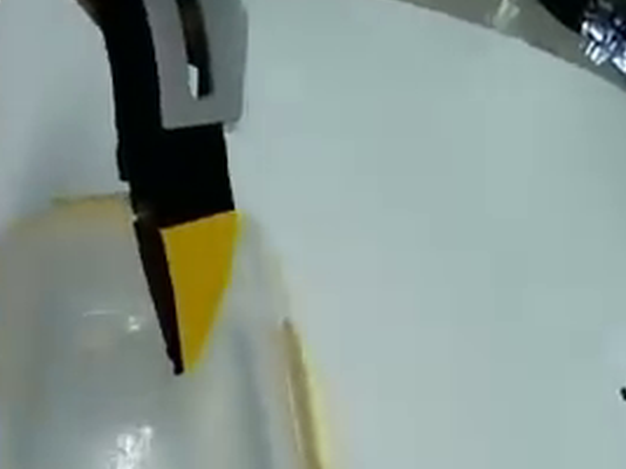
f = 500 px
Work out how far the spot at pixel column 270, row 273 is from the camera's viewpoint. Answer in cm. 26.7 cm.
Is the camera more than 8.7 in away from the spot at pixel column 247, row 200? Yes.
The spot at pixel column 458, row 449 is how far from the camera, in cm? 24.1 cm.
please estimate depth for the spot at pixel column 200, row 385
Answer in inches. 8.5 in.
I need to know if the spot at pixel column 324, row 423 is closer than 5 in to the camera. No.
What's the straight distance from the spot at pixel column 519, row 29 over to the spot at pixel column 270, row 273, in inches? 141.5 in.
